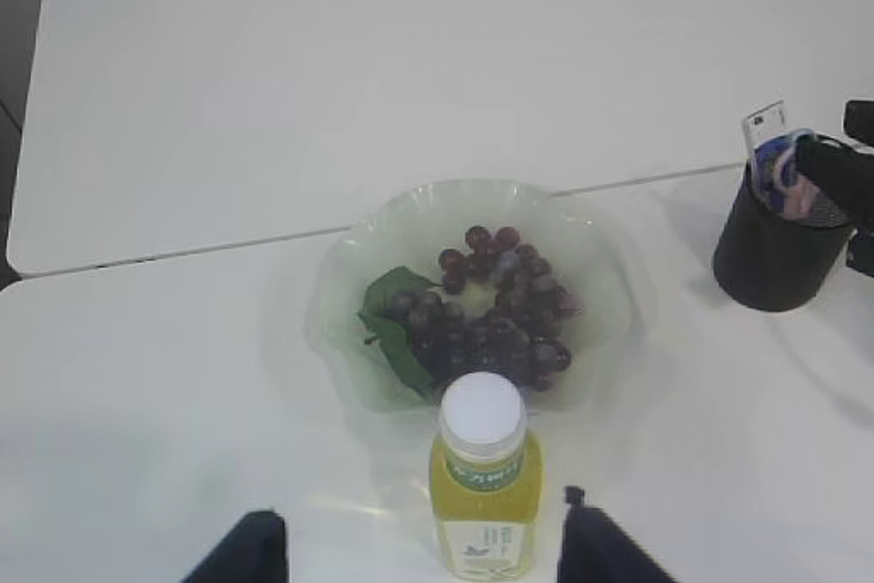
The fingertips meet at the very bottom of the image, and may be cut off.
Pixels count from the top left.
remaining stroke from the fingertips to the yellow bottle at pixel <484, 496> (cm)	27.6
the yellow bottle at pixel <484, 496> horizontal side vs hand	right
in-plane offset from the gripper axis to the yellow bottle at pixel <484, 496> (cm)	3.6 right, 15.3 down
